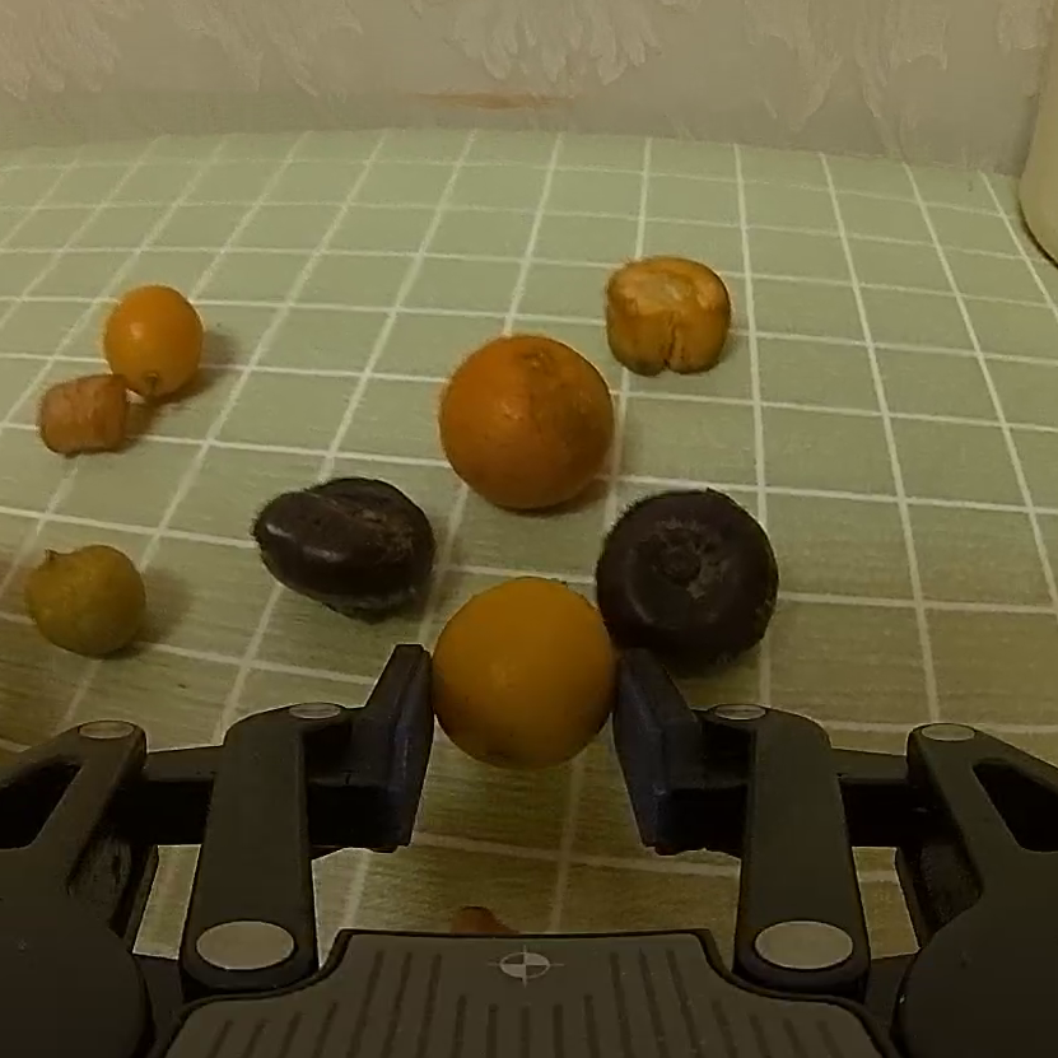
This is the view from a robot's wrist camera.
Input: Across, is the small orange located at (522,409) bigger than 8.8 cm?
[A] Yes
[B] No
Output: B
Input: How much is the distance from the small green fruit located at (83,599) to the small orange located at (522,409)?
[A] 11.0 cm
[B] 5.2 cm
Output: A
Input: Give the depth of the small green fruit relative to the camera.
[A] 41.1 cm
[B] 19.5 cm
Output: B
